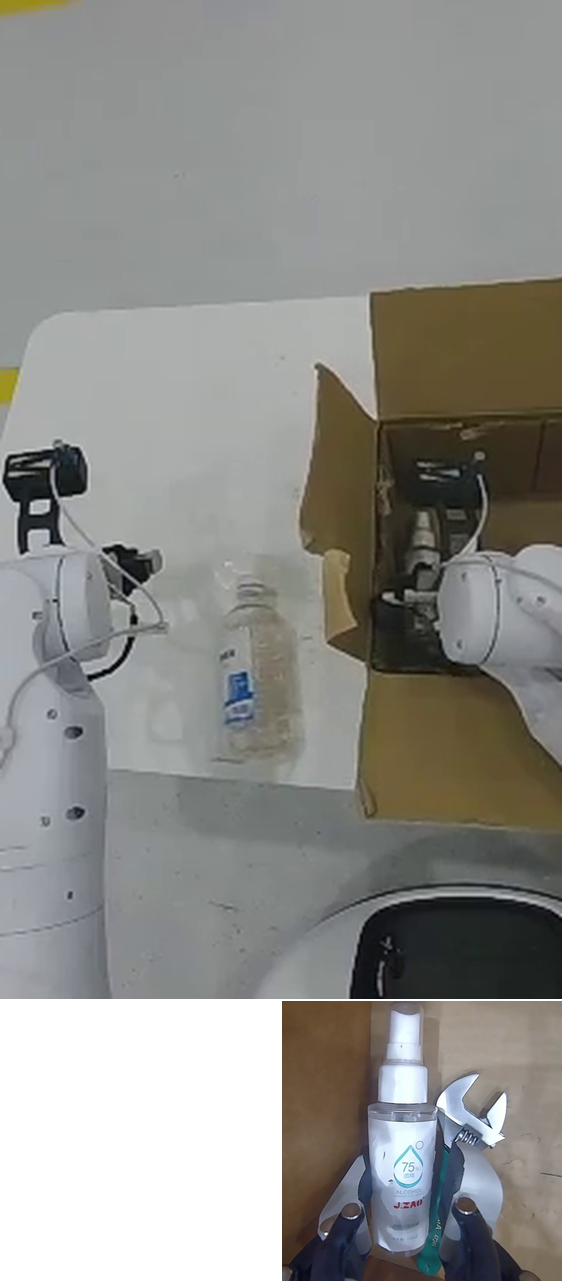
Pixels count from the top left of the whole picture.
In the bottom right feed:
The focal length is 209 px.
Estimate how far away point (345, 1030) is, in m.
0.105
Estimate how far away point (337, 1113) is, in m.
0.113
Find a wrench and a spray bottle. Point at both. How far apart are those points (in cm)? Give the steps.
Wrench: pixel (455, 1109), depth: about 11.6 cm
Spray bottle: pixel (401, 1165), depth: about 10.6 cm
Difference in the image plane: about 4.4 cm
Depth difference = 11.6 - 10.6 = 1.0 cm
Straight-line distance = sqrt(difference in the image plane^2 + depth difference^2) = sqrt(4.4^2 + 1.0^2) = 4.5 cm
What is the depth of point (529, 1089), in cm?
10.3
